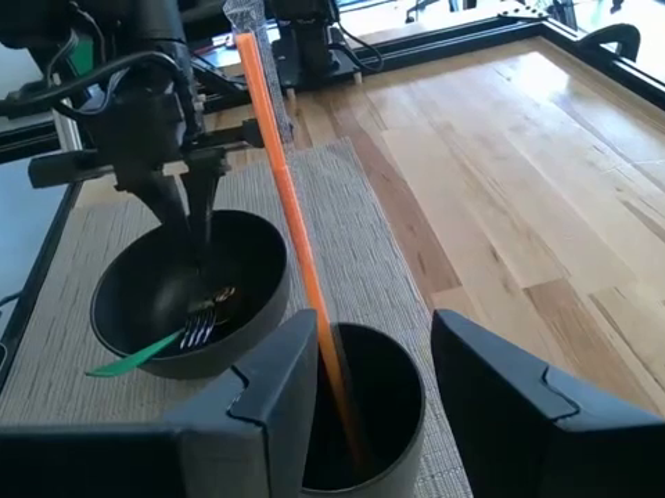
Need to know the nearer one: the upright orange handle at 288,194 or the point at 543,191. The upright orange handle at 288,194.
Depth check: is the point at 338,253 in front of the point at 53,246 from the camera's point of view? Return a boolean. True
Where along the depth axis is the point at 535,50, counting from the camera (inches)? Around 27.2 inches.
So how far away from us is the point at 398,477 in this picture (inches)? Around 6.7 inches.
Looking at this photo, what's the depth of the point at 212,275 (inches)? Around 15.9 inches.
